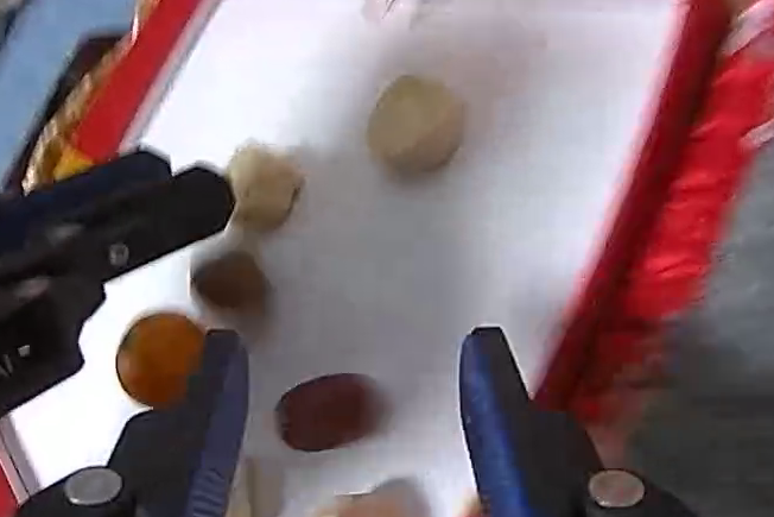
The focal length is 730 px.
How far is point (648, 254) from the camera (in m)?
0.138
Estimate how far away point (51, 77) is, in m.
0.489
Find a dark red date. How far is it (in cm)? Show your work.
Location: (324, 413)
Edge pixels: (323, 375), (338, 449)
Apparent size = √((338 − 323)² + (449 − 375)²) = 76 px
Physical size ≈ 2.0 cm
Depth = focal length × physical size / apparent size = 730 × 2.0 / 76 = 19.2 cm
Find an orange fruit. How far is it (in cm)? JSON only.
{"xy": [158, 358], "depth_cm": 20.9}
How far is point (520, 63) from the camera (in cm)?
19.9
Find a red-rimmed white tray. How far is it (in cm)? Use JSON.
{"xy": [546, 145], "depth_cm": 18.1}
